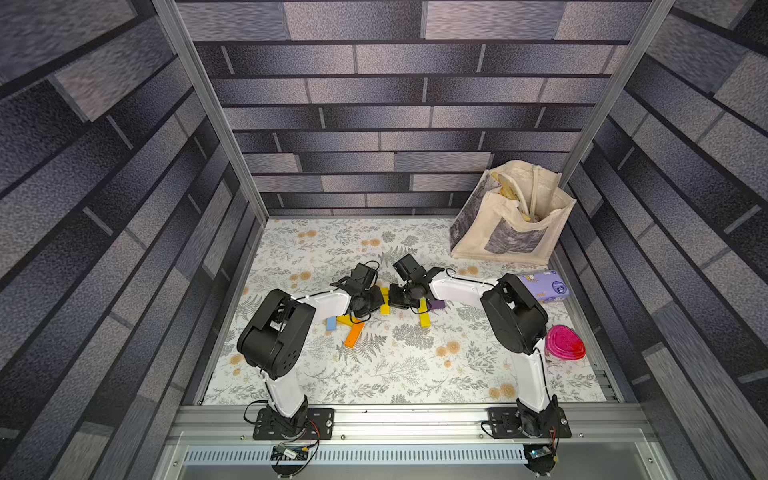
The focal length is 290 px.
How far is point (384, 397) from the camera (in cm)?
80.0
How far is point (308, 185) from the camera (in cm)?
115.1
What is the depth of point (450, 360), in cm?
86.3
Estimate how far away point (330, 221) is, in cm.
123.1
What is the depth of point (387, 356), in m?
0.871
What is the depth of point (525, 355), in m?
0.561
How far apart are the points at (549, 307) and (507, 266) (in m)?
0.192
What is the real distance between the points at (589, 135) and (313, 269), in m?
1.050
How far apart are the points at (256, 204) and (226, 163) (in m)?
0.220
